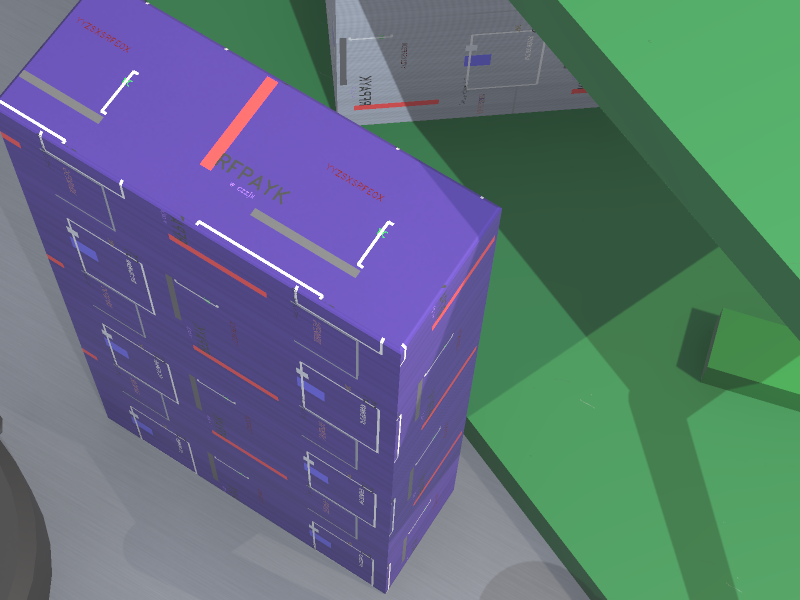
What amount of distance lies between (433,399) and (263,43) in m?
0.197

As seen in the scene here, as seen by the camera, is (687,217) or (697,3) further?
(687,217)

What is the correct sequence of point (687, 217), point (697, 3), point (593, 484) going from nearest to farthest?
point (697, 3)
point (593, 484)
point (687, 217)

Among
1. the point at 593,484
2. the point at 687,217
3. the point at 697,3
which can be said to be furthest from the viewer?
the point at 687,217

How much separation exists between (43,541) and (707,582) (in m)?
0.183

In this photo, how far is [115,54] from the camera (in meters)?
0.367

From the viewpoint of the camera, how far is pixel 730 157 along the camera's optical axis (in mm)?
301

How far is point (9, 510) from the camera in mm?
489

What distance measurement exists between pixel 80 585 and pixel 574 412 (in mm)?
148

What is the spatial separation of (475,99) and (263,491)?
0.449ft

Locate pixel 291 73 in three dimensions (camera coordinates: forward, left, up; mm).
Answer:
(565, 33, 70)

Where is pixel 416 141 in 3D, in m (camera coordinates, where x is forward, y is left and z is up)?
(0.557, -0.005, 0.048)

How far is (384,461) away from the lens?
1.341 ft

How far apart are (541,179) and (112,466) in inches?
6.04

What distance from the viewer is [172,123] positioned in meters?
0.361

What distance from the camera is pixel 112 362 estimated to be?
0.478 metres

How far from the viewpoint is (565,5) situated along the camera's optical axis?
1.024ft

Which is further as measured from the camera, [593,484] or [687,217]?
[687,217]

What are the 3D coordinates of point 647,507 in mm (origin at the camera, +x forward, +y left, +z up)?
(513, -69, -58)

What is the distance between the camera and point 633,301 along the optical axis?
0.538 m

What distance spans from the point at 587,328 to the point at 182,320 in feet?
0.533

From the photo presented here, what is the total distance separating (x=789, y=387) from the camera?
0.515 m
